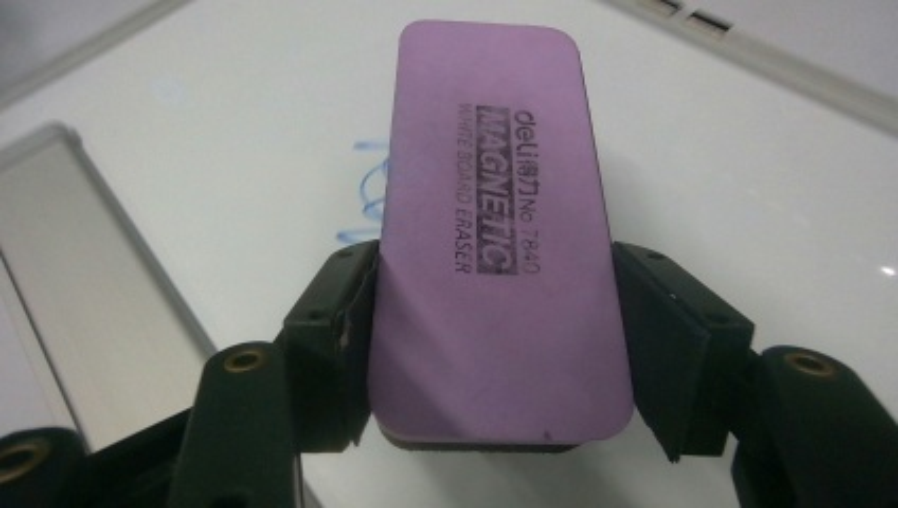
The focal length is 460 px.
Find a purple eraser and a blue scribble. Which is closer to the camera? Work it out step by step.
Purple eraser: pixel (496, 369), depth ≈ 8.3 cm
Blue scribble: pixel (371, 206), depth ≈ 18.3 cm
Comparison: 8.3 < 18.3
Closer to the camera: purple eraser
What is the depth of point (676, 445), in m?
0.07
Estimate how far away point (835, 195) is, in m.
0.16
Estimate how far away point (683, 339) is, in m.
0.07
